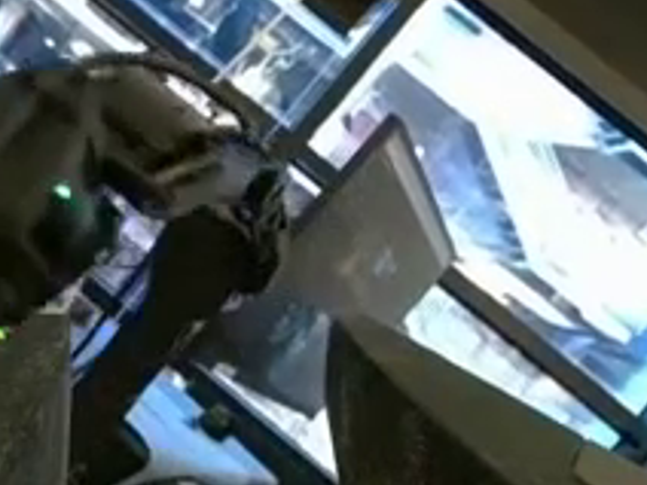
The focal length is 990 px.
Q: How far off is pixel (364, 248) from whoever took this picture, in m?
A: About 1.335 m
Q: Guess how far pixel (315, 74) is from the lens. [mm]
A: About 3323 mm
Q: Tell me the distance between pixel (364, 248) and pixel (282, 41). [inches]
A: About 81.5 in
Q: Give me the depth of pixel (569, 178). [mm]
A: About 3521 mm
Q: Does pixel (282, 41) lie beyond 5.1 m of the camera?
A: No
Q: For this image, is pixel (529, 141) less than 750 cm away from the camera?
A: Yes
